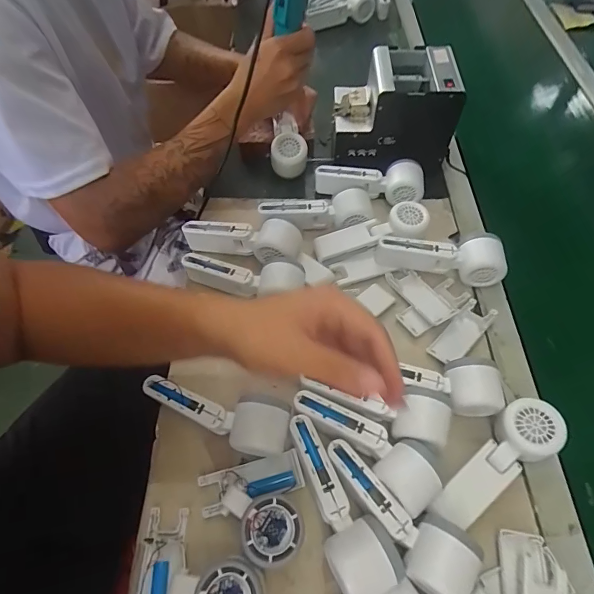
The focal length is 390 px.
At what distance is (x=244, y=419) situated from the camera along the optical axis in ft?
1.32

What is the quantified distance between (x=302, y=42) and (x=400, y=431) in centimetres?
48.5

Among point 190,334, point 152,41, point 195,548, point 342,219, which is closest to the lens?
point 190,334

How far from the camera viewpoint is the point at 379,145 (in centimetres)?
62.5

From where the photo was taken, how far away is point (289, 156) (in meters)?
0.62

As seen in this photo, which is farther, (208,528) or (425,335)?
(425,335)

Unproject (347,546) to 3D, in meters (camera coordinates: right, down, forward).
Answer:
(0.045, 0.223, 0.348)

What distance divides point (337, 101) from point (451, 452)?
550mm

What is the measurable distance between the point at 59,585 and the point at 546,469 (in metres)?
0.57

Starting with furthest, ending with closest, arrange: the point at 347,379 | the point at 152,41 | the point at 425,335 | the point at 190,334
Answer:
the point at 152,41
the point at 425,335
the point at 190,334
the point at 347,379

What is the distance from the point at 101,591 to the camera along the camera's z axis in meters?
0.46

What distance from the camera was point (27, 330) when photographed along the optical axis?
0.32 meters

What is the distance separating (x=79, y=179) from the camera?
47.4 cm

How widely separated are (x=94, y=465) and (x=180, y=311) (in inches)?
13.18

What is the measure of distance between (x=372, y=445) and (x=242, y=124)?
448 millimetres

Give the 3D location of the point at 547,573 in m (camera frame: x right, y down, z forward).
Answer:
(0.232, 0.257, 0.361)

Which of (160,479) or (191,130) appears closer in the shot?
(160,479)

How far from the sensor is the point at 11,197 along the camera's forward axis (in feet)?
2.02

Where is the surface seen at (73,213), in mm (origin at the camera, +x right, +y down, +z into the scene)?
(-276, -103, 480)

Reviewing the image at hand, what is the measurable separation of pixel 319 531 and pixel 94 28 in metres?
0.80

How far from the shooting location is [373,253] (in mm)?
558

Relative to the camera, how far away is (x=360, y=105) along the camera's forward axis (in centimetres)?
61.4

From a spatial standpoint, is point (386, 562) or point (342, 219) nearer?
point (386, 562)
